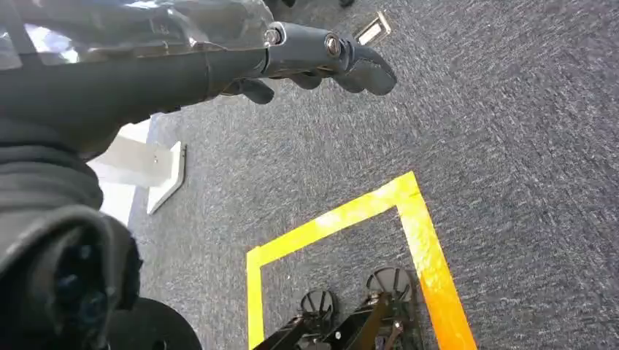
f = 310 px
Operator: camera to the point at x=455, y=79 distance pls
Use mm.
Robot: 656 mm
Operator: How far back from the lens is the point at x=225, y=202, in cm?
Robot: 120.3 cm
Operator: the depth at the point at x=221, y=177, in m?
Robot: 1.276 m
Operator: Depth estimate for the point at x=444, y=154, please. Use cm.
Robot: 63.4 cm
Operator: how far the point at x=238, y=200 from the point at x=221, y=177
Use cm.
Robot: 18.8 cm
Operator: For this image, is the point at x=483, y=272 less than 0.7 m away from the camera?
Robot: yes
